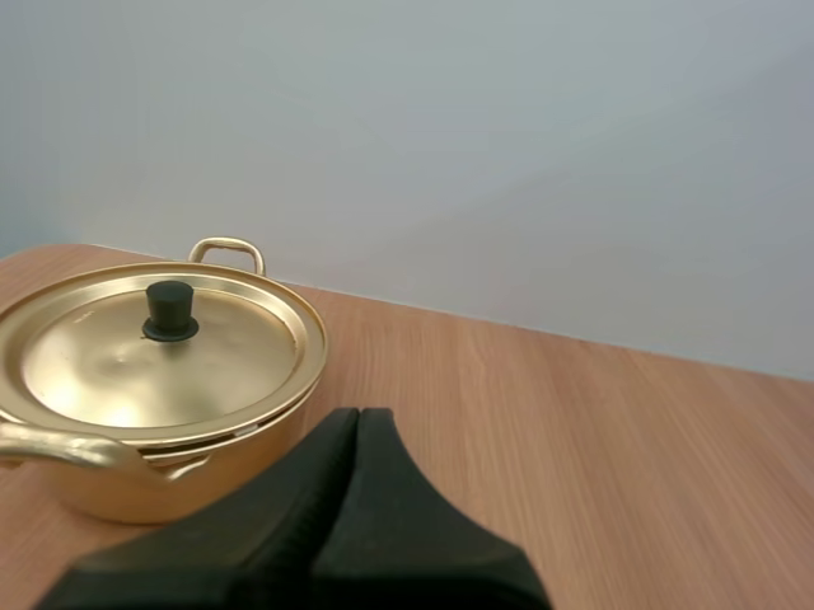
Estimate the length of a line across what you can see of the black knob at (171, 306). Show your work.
Real span ~ 3.2 cm
Edges: (171, 280), (171, 341)
Span in pixels = 341 - 280 = 61 px
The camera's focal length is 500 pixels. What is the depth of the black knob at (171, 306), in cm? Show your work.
Depth = focal length * real span / span in pixels = 500 * 3.2 / 61 = 26.2 cm
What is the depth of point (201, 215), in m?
0.47
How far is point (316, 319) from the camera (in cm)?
30.9
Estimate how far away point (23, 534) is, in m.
0.23
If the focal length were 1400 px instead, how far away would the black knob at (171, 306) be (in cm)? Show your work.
Depth = focal length * real span / span in pixels = 1400 * 3.2 / 61 = 73.4 cm
